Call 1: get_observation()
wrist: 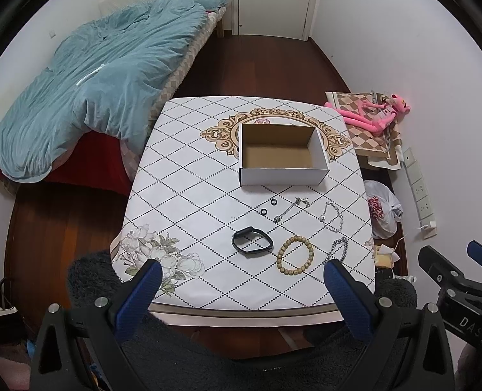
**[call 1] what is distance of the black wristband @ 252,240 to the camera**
374 mm

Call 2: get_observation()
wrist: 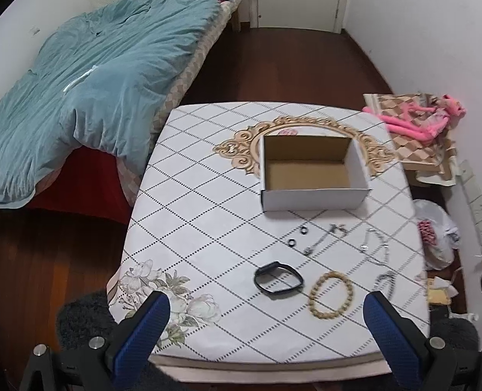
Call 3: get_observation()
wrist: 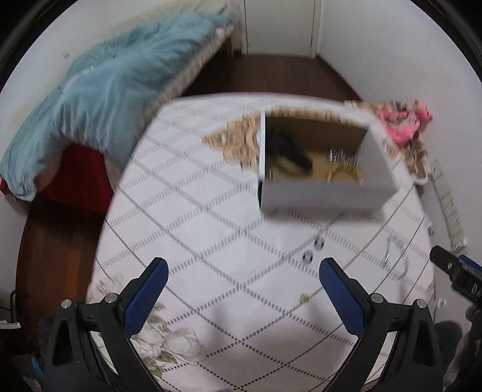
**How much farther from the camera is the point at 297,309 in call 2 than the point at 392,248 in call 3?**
120 mm

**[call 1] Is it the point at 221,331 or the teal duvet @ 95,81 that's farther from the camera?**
the point at 221,331

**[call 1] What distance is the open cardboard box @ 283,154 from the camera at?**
459 mm

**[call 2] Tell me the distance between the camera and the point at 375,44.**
1312 mm

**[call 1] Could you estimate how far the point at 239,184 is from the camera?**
425 mm

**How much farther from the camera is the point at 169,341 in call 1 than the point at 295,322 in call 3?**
88 mm

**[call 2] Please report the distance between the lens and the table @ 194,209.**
430 mm

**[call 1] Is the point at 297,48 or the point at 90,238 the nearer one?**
the point at 90,238

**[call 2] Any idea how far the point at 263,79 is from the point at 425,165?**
1095 mm

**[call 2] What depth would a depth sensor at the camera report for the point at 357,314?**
305 mm

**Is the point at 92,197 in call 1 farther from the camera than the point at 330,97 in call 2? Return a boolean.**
false

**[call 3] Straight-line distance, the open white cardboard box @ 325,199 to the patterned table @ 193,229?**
172 mm

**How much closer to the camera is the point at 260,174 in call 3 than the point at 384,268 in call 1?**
500 mm

